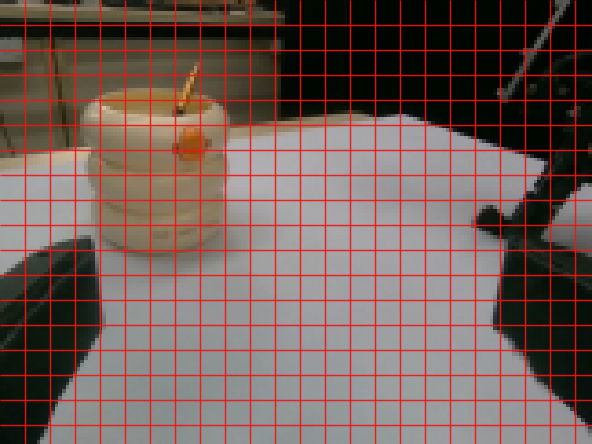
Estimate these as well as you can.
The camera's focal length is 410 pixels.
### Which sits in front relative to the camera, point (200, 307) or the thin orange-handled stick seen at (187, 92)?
point (200, 307)

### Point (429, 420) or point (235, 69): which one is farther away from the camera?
point (235, 69)

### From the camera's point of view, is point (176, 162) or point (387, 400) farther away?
point (176, 162)

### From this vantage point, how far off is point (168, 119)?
about 25.2 cm

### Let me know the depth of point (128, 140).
about 24.6 cm

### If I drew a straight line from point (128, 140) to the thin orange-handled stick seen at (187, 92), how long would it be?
about 8.1 cm

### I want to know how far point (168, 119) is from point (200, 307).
about 11.9 cm

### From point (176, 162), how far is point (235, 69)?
about 165.1 cm

